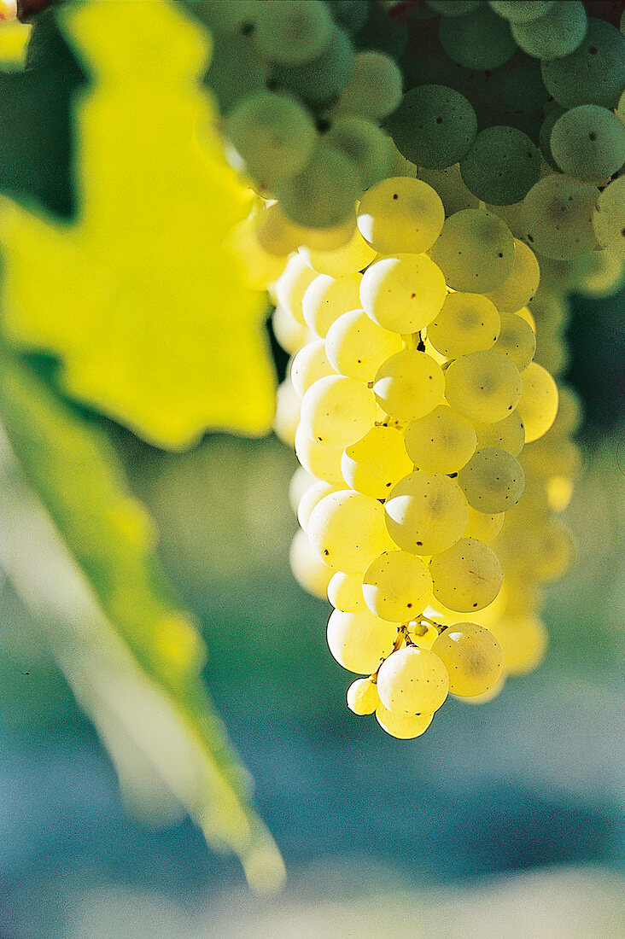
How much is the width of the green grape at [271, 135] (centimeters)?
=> 1.5 centimeters.
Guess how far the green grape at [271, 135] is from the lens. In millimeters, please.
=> 175 millimeters.
